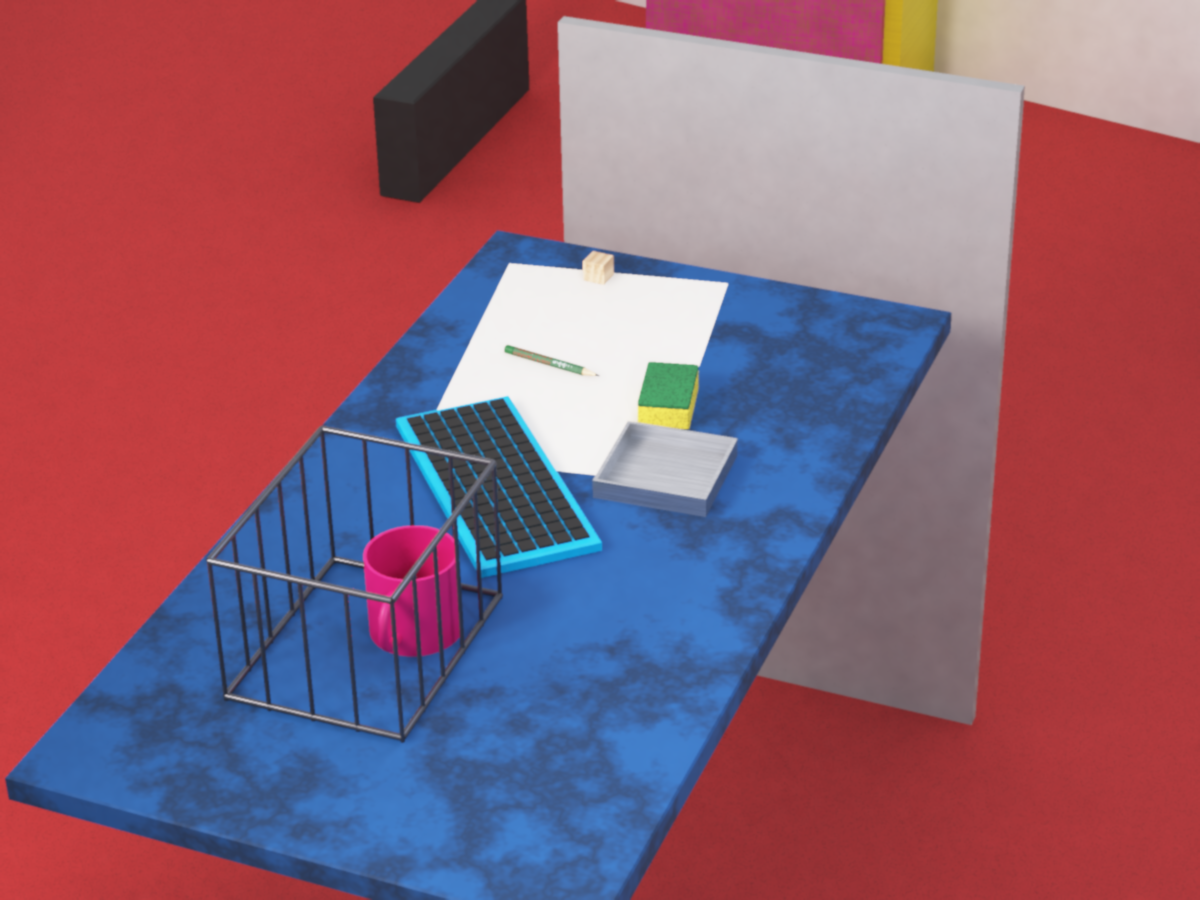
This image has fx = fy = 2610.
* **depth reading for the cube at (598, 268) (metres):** 3.10
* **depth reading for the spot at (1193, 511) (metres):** 4.09
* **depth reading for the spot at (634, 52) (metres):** 3.30
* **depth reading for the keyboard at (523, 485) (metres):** 2.73
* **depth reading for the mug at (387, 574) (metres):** 2.56
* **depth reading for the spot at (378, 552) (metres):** 2.54
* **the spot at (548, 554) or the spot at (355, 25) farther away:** spot at (355, 25)
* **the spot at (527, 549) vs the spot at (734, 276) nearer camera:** spot at (527, 549)
